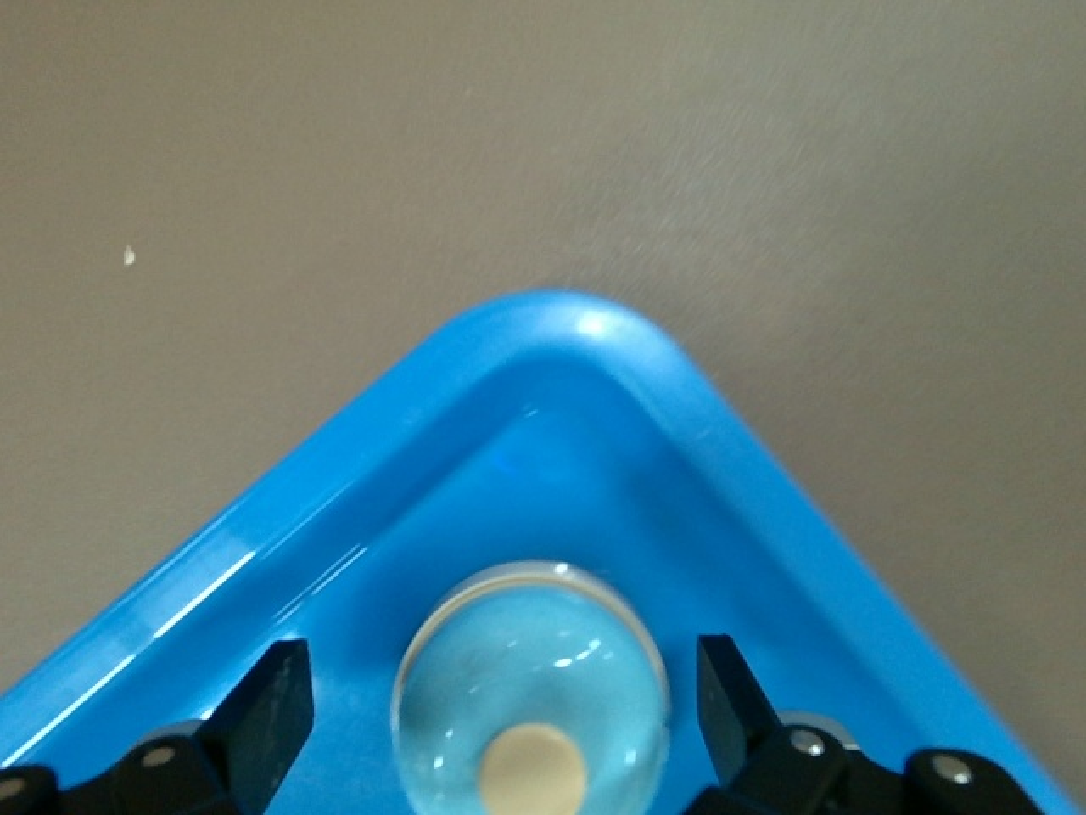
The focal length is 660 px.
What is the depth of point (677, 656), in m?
0.165
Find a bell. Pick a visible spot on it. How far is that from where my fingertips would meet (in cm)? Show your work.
Where the fingertips would meet: at (503, 649), depth: about 16.4 cm
Bell: at (531, 696), depth: about 12.6 cm
Forward = object depth - fingertip depth = 12.6 - 16.4 = -3.8 cm
Right of the fingertips: about 0.8 cm
Down from the fingertips: about -0.5 cm
Total distance = sqrt(forward^2 + right^2 + down^2) = sqrt((-3.8)^2 + 0.8^2 + (-0.5)^2) = 3.9 cm
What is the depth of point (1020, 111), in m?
0.176
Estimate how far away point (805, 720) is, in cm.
13.4
